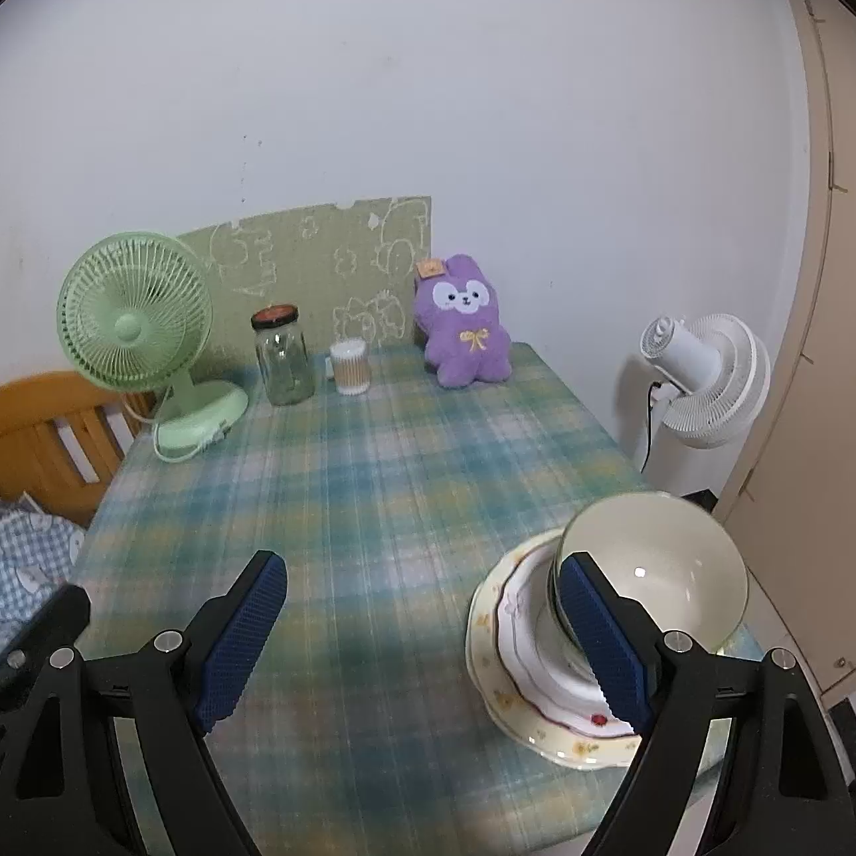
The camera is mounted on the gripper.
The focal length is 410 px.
If a robot misplaced the white fan onto the purple plush toy's location, which direction in the image fixes it, left or right?
Answer: Right
After turning the image 90 degrees counterclockwise, is the purple plush toy below or above the white fan?
Answer: Below
